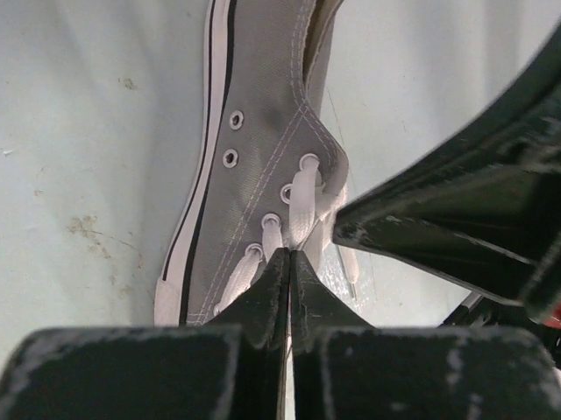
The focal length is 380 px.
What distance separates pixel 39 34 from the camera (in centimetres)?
15.7

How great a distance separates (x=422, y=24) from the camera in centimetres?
29.0

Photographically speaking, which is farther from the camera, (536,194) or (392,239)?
(392,239)

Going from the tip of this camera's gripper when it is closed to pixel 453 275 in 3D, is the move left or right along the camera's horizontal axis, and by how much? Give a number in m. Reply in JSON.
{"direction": "right", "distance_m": 0.068}

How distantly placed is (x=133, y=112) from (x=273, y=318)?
0.142 meters

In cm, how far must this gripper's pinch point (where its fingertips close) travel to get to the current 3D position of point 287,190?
3.3

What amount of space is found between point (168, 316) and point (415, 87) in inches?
9.88

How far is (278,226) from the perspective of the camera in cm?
17.2

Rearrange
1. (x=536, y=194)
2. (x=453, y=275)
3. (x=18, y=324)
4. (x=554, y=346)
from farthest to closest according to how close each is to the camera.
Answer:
1. (x=554, y=346)
2. (x=18, y=324)
3. (x=453, y=275)
4. (x=536, y=194)

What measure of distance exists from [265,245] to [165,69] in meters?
0.100

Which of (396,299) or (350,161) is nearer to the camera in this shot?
(350,161)

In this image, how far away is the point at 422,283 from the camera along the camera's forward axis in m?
0.367

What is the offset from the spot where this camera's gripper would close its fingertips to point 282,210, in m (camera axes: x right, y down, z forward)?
(-0.002, -0.018, 0.021)

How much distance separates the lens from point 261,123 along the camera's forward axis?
164mm

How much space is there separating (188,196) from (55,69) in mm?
83

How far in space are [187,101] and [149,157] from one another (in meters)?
0.035

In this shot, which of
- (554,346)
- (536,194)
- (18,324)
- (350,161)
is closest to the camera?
(536,194)

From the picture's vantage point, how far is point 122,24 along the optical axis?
6.83 inches

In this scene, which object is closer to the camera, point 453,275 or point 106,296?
point 453,275

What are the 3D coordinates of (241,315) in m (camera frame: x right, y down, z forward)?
(-0.009, 0.023, 0.083)

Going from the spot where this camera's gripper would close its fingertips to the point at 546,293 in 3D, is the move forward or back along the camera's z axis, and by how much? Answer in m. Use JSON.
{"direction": "back", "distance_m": 0.020}

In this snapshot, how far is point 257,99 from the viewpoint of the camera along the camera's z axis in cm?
16.3

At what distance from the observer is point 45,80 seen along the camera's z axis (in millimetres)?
161

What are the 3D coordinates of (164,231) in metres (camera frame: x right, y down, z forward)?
(-0.062, 0.012, 0.205)

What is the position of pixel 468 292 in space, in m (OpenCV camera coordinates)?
(0.221, 0.097, 0.432)

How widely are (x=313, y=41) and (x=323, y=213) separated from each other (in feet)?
0.251

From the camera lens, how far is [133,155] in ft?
0.617
